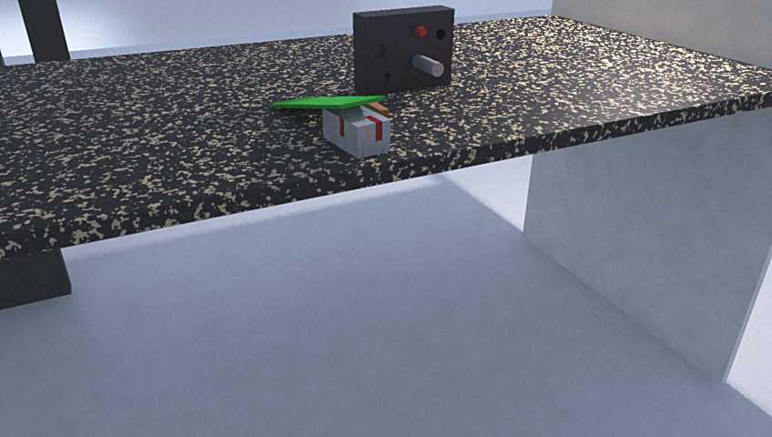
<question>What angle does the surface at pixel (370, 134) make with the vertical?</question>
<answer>Around 0°</answer>
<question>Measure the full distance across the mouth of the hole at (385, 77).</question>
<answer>Around 2 cm</answer>
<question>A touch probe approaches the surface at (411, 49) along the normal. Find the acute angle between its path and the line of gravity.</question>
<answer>Around 90°</answer>
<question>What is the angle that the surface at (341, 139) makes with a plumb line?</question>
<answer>Around 0°</answer>
